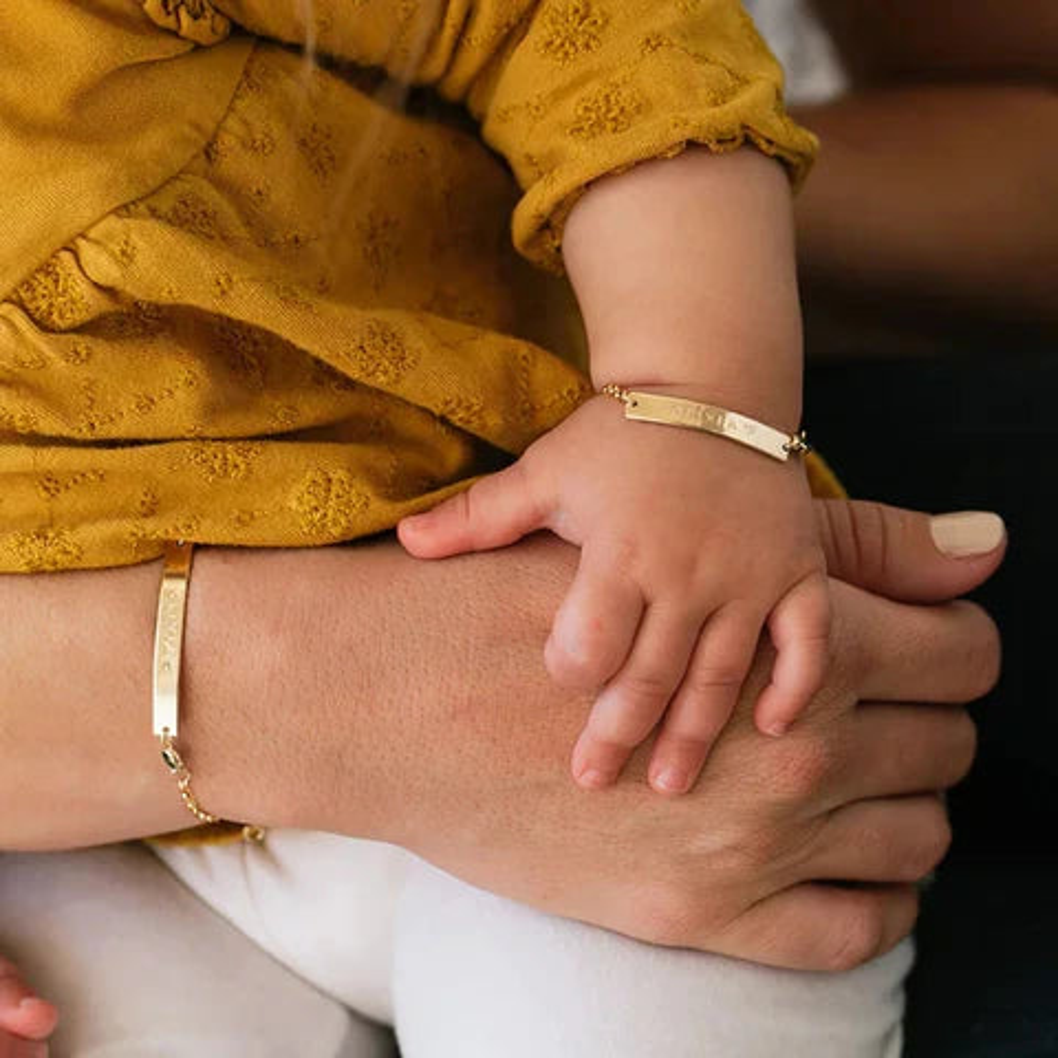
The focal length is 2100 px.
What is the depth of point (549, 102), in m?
0.397
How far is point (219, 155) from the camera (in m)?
0.385
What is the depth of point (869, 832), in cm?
40.9
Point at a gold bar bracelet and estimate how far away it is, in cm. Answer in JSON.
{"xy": [708, 422], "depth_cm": 37.5}
